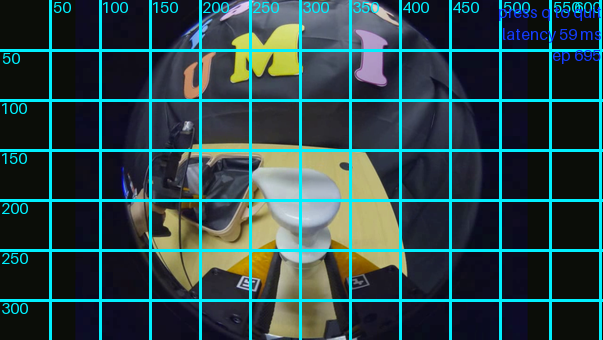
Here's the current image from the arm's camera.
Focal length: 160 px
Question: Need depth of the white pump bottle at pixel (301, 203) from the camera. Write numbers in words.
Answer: Seventy-four millimetres.

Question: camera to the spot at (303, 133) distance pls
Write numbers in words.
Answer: Seven hundred thirteen millimetres.

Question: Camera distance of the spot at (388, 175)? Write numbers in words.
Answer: Eight hundred seventy-one millimetres.

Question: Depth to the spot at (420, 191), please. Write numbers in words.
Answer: Seven hundred seventy-nine millimetres.

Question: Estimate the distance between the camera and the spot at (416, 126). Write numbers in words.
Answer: Six hundred six millimetres.

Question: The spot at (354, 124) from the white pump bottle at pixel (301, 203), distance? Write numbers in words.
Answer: Seven hundred nineteen millimetres.

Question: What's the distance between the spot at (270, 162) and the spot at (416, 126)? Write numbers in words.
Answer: Seven hundred ninety-two millimetres.

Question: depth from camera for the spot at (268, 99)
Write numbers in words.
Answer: Five hundred ninety-six millimetres.

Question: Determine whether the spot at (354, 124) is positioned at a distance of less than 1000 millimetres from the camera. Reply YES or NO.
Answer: YES.

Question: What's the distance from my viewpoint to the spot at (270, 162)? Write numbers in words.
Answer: Six hundred nineteen millimetres.

